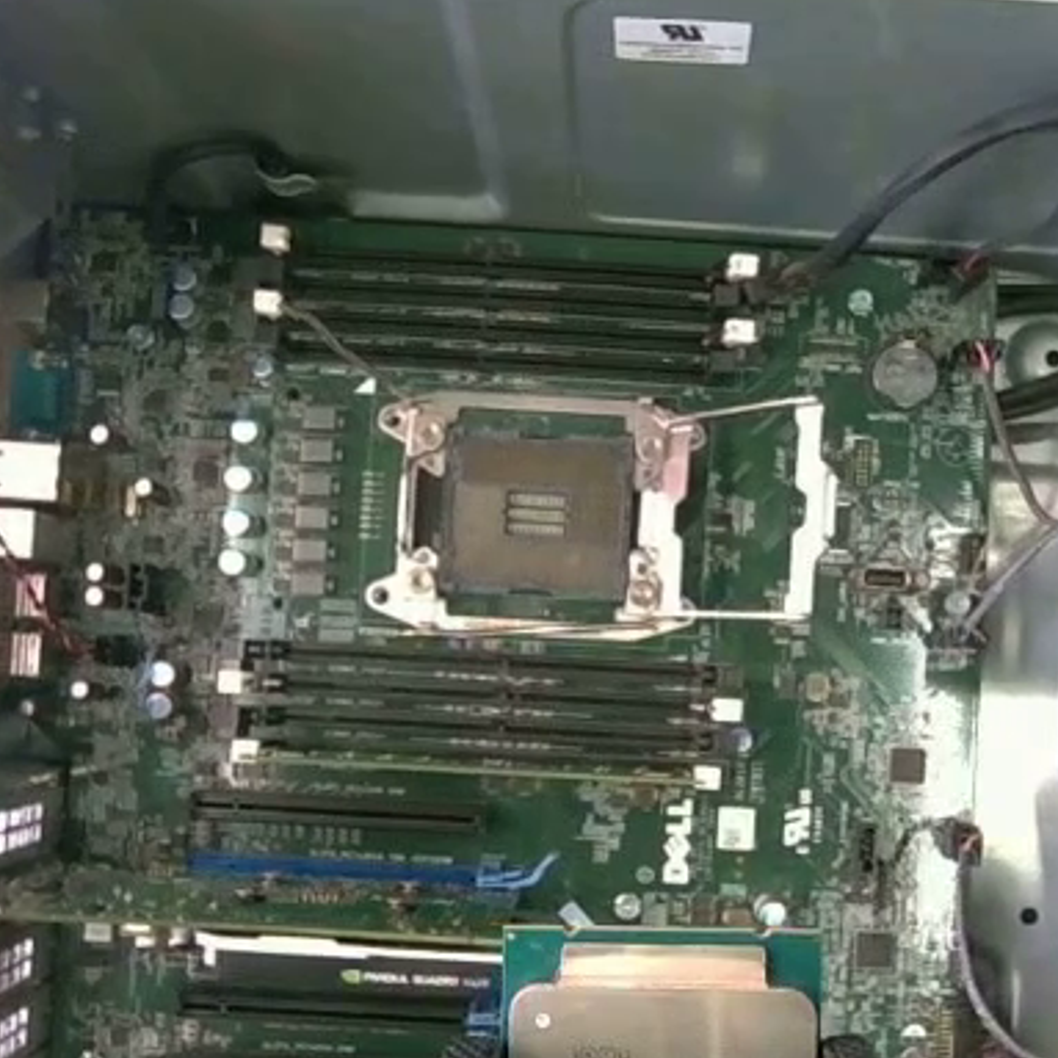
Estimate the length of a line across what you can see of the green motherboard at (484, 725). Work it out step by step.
True size ~ 29.8 cm
Opposite edges: (24, 715), (972, 736)
Size in pixels = sqrt((972 - 24)**2 + (736 - 715)**2) = 948 px
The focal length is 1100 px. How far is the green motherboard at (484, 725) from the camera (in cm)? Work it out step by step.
Distance = focal length * true size / size in pixels = 1100 * 29.8 / 948 = 34.6 cm
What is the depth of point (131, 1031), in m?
0.338
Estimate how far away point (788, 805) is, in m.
0.345
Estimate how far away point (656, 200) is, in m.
0.327
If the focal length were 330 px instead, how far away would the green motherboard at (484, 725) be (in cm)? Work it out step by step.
Distance = focal length * true size / size in pixels = 330 * 29.8 / 948 = 10.4 cm
